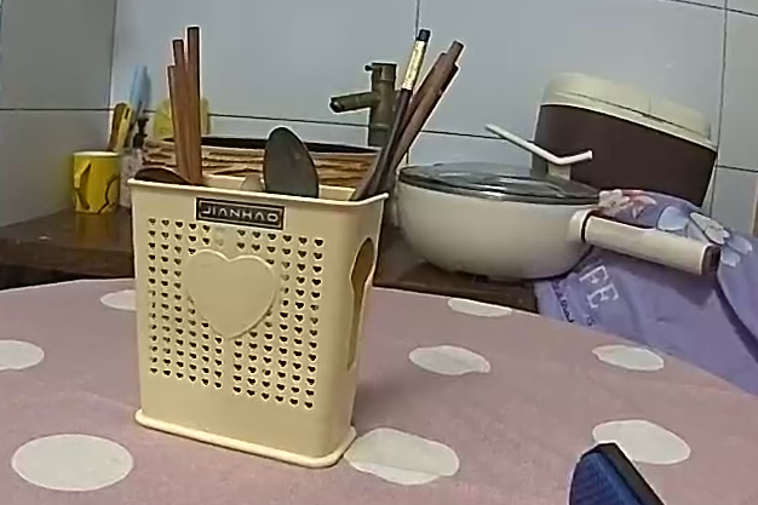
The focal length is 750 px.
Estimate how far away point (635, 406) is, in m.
0.512
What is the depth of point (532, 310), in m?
0.854
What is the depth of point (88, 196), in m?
1.285
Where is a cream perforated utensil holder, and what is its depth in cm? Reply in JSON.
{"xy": [252, 287], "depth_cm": 41.1}
